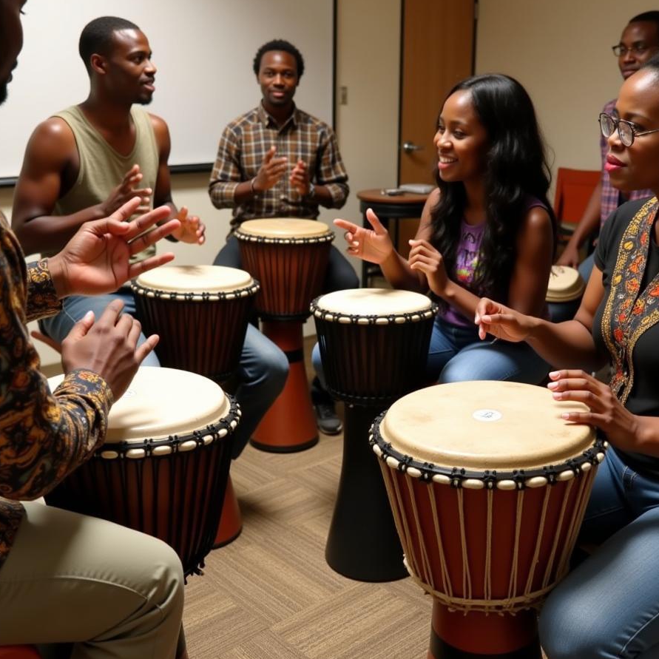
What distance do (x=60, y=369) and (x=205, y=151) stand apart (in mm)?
1431

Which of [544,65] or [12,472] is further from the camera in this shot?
[544,65]

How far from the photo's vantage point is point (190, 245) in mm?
4327

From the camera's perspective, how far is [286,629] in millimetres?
2103

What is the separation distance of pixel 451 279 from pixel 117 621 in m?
1.63

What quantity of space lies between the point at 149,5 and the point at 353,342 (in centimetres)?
251

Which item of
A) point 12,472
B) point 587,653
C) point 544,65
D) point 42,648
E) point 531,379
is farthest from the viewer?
point 544,65

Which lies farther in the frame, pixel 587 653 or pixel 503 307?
pixel 503 307

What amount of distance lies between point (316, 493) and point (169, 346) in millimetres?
825

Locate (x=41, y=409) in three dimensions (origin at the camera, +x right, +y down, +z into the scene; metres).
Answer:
(-0.39, 0.11, 1.05)

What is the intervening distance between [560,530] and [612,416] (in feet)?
0.78

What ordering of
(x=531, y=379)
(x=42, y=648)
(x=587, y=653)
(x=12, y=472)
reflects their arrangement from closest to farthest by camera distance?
(x=12, y=472), (x=587, y=653), (x=42, y=648), (x=531, y=379)

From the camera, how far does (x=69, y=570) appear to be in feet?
3.83

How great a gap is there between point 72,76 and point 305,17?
155 centimetres

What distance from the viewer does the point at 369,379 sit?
2331mm

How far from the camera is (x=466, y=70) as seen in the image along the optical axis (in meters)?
5.87

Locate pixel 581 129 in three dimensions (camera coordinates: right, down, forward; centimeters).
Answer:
(173, -137, 531)

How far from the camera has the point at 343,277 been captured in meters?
3.39

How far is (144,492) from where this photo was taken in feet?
4.91

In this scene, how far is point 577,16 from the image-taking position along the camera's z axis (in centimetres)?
523

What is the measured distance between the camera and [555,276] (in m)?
3.13

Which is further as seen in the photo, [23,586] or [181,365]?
[181,365]

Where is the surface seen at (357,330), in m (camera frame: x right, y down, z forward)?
(0.08, 0.00, 2.26)
